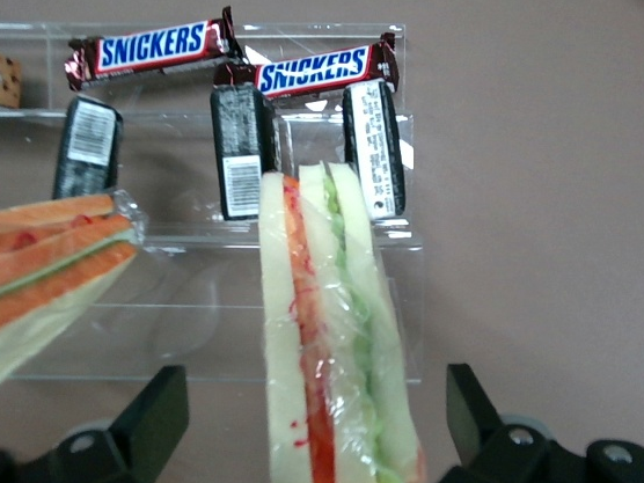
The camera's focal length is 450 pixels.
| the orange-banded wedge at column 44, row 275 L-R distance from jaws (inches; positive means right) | -4.7 |
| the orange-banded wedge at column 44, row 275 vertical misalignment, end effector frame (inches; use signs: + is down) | -0.9 |
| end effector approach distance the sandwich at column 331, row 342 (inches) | 0.3 |
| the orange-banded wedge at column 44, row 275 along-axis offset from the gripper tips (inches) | 1.4 |
